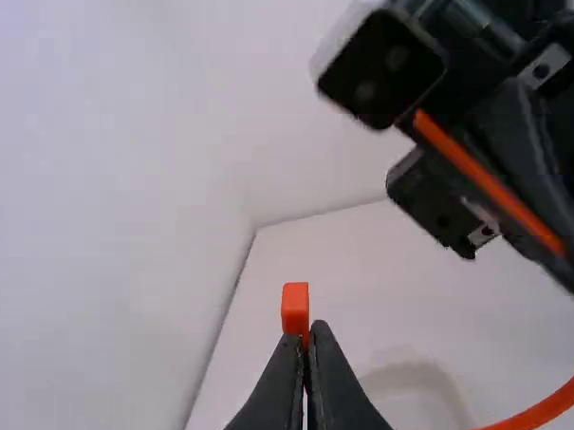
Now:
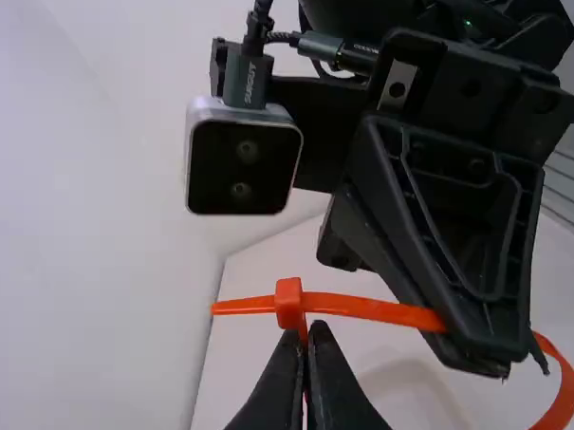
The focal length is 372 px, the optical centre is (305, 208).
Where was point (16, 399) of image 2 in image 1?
[67, 313]
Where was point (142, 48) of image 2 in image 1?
[222, 10]
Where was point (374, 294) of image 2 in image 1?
[398, 294]
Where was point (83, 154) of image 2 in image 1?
[150, 102]
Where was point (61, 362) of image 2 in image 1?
[105, 290]
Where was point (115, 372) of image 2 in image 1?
[147, 310]
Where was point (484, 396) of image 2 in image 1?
[491, 413]
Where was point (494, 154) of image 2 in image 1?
moved
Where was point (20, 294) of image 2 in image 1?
[81, 221]
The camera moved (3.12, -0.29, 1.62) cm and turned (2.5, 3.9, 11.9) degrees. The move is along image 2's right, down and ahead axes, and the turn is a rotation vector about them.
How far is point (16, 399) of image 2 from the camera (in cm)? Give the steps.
Same point in image 1: (67, 313)
Lens distortion: small
With the camera's turn undone = (67, 313) rotated by (-2.5, -3.9, -11.9) degrees = (56, 389)
Parallax in x = 56 - 16 = 40 px
Pixels from centre = 56 - 305 = -249 px
Depth = (focal length * move right - pixels from centre * move ahead) / parallax = (372 * 3.12 - (-249) * 1.62) / 40 = (1160.64 - (-403.38)) / 40 = 1564.02 / 40 = 39.1 cm
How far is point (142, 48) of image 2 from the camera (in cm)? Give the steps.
Same point in image 1: (222, 10)
Lens distortion: small
With the camera's turn undone = (222, 10) rotated by (-2.5, -3.9, -11.9) degrees = (159, 50)
Parallax in x = 159 - 142 = 17 px
Pixels from centre = 159 - 305 = -146 px
Depth = (focal length * move right - pixels from centre * move ahead) / parallax = (372 * 3.12 - (-146) * 1.62) / 17 = (1160.64 - (-236.52)) / 17 = 1397.16 / 17 = 82.2 cm
